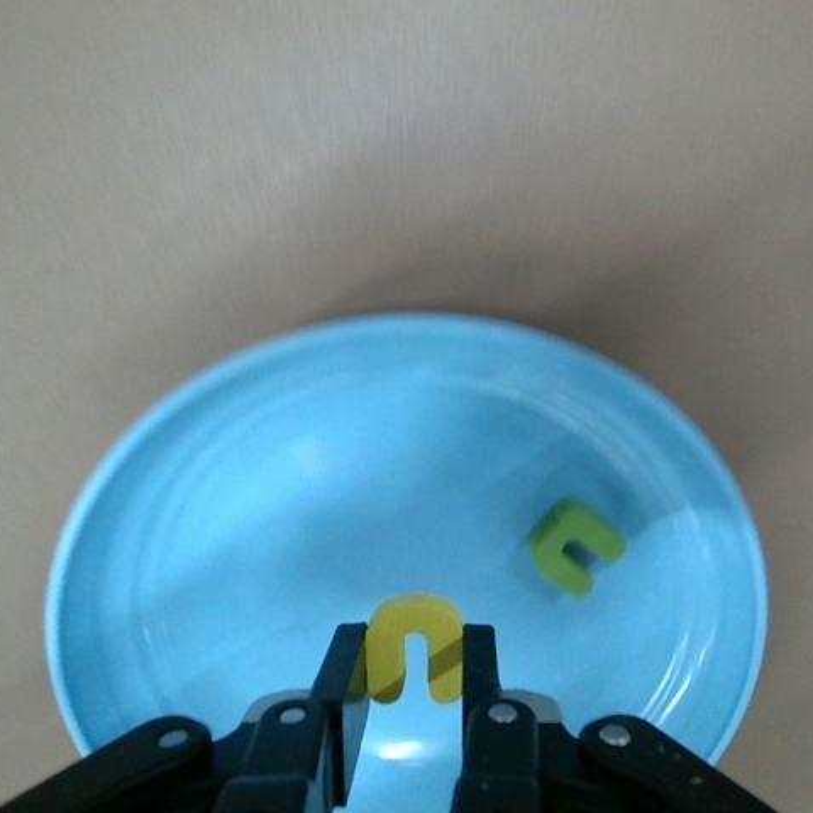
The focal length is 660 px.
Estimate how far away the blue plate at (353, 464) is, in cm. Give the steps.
Actual size ≈ 18.1 cm
Opposite edges: (64, 530), (757, 541)
Size in the image = √((757 - 64)² + (541 - 530)²) = 693 px
Distance = focal length × actual size / size in the image = 660 × 18.1 / 693 = 17.2 cm
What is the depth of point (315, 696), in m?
0.126
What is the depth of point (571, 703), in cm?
21.6
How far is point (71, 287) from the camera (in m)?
0.170
